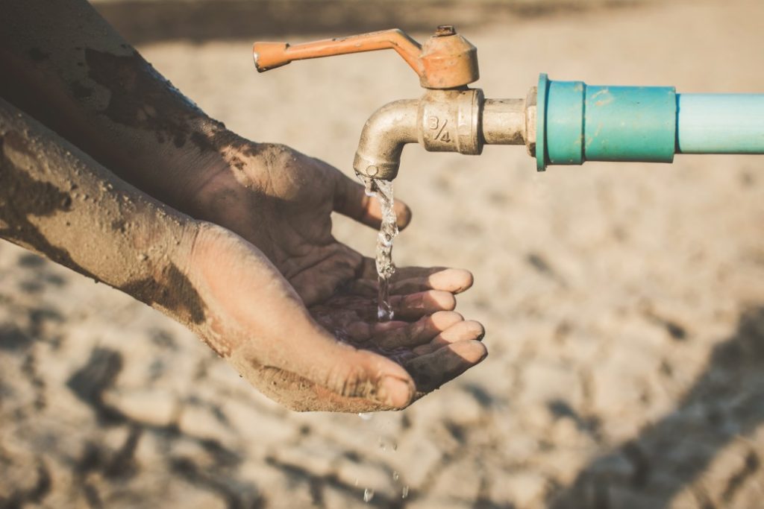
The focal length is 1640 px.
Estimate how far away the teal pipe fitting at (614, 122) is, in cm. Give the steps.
Endpoints: (536, 122), (677, 122)
True span ≈ 6.2 cm
Span in pixels = 677 - 536 = 141 px
Depth = focal length × true span / span in pixels = 1640 × 6.2 / 141 = 72.1 cm
